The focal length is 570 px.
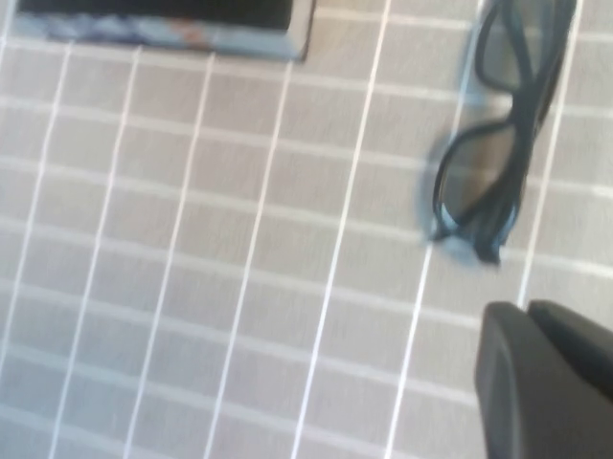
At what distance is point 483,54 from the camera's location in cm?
31.0

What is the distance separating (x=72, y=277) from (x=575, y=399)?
13.24 inches

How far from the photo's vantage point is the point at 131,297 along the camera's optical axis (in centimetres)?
34.7

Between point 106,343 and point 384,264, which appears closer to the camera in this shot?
point 384,264

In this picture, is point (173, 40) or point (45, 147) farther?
point (45, 147)

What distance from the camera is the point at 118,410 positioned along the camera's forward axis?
1.123 feet

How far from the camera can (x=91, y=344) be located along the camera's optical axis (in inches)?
13.80

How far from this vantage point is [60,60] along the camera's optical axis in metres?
0.371

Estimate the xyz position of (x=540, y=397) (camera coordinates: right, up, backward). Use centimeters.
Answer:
(2.8, -1.9, -6.8)

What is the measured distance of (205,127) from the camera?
345 millimetres

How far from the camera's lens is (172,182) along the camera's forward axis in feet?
1.137

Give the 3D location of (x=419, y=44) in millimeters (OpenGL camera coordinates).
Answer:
(66, 106, -319)

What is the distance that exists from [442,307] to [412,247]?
0.116ft

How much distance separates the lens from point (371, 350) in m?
0.311

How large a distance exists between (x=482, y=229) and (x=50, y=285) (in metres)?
0.259

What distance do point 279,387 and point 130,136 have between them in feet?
0.578

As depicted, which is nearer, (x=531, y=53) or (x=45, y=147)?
(x=531, y=53)

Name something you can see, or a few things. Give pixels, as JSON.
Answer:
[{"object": "glasses", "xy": [503, 133]}]
